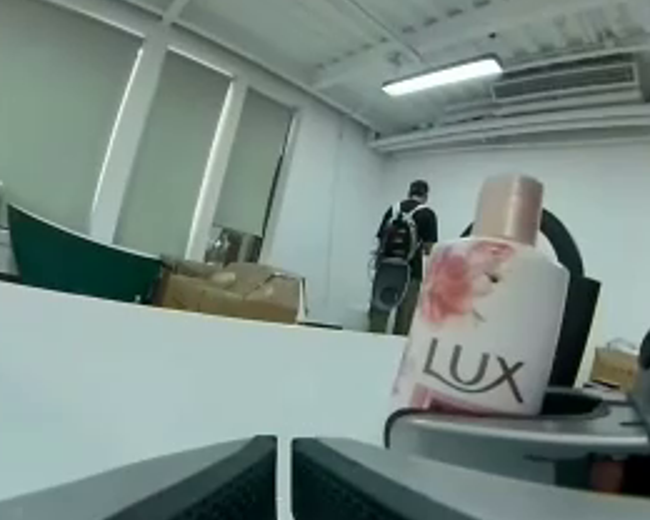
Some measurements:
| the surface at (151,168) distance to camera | 3.44 m |
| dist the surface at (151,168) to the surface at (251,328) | 3.17 m |
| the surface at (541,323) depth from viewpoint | 0.15 m |
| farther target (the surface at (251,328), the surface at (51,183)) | The surface at (51,183) |
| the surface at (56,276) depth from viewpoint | 2.36 m |
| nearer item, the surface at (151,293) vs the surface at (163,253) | The surface at (151,293) |
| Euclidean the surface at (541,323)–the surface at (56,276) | 3.01 m |
